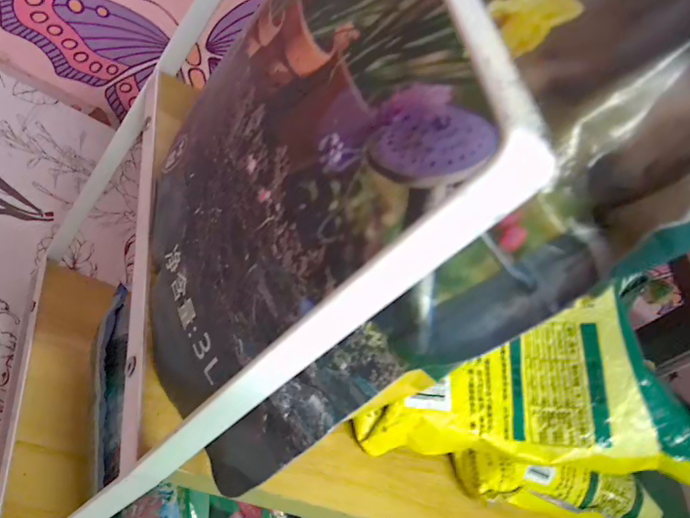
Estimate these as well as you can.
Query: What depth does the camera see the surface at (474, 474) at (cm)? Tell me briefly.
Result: The range from the camera to the surface at (474, 474) is 30.0 centimeters.
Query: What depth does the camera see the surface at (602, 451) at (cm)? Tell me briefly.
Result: The range from the camera to the surface at (602, 451) is 29.5 centimeters.
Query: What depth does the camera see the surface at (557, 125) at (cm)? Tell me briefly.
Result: The range from the camera to the surface at (557, 125) is 15.6 centimeters.
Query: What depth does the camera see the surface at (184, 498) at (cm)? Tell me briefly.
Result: The range from the camera to the surface at (184, 498) is 31.9 centimeters.
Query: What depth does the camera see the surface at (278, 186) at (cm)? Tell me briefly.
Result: The range from the camera to the surface at (278, 186) is 19.4 centimeters.
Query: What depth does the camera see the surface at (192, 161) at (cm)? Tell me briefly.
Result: The range from the camera to the surface at (192, 161) is 24.4 centimeters.
